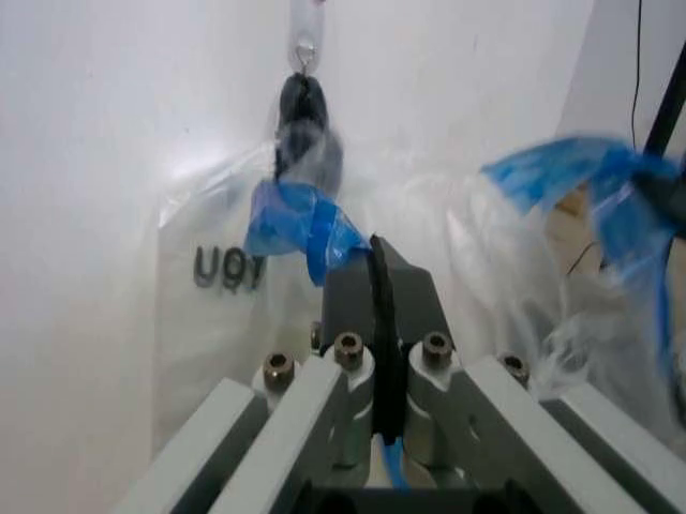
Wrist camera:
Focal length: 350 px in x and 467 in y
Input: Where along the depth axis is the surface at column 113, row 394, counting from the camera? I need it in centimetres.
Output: 43.2 cm
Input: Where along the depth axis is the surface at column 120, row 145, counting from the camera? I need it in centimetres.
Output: 35.8 cm
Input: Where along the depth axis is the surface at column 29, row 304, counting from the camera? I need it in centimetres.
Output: 36.5 cm
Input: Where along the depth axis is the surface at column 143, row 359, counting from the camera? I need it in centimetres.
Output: 43.5 cm
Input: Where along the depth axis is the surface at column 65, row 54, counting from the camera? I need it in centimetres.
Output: 31.8 cm
